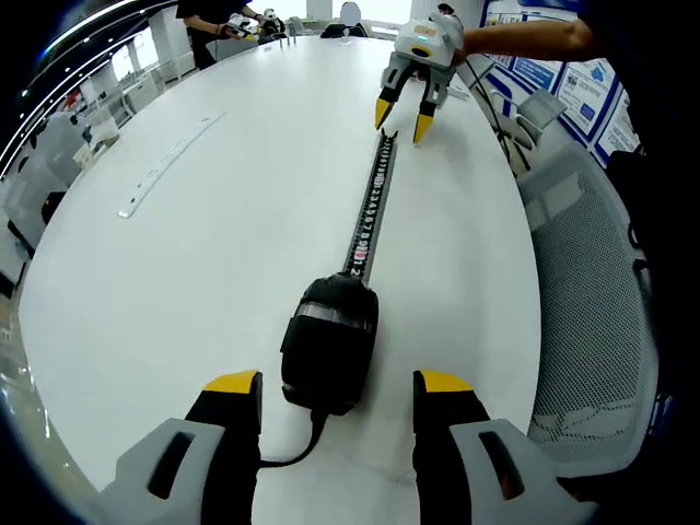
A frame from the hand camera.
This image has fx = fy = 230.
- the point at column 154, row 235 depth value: 22.8 centimetres
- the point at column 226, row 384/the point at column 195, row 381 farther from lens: the point at column 195, row 381
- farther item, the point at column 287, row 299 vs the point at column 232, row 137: the point at column 232, row 137
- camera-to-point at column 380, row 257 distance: 22.7 centimetres
